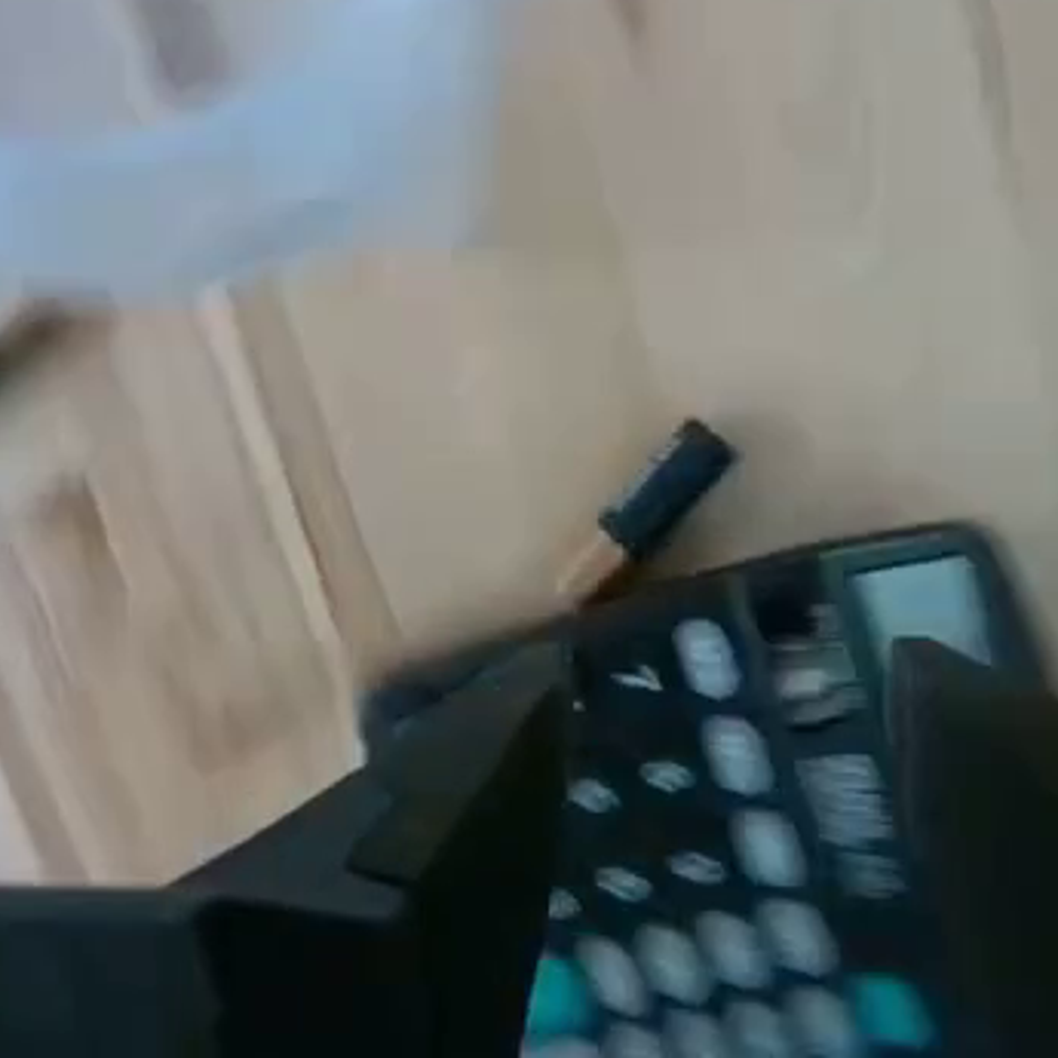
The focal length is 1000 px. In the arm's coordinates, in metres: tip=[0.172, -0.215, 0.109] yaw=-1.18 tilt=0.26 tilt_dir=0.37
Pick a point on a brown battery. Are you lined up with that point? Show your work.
Brown battery: pixel (654, 498)
Where the gripper would land: (695, 546)
Error right in the picture ≈ -0.010 m
Error up in the picture ≈ 0.013 m
Picture right, in the arm's axes = (cos(yaw), sin(yaw)) = (cos(-1.18), sin(-1.18)) = (0.381, -0.925)
Picture up, in the arm's axes = (-sin(yaw), cos(yaw)) = (0.925, 0.381)
Move = error right · picture right + error up · picture up = -0.010 · (0.381, -0.925) + 0.013 · (0.925, 0.381) = (0.008, 0.014) m
Target = tip + move = (0.172, -0.215) + (0.008, 0.014) = (0.180, -0.201) m
Length of the move = √(0.008² + 0.014²) = 0.016 m
Lined up (within 0.02 m)? 0.016 < 0.02, so yes
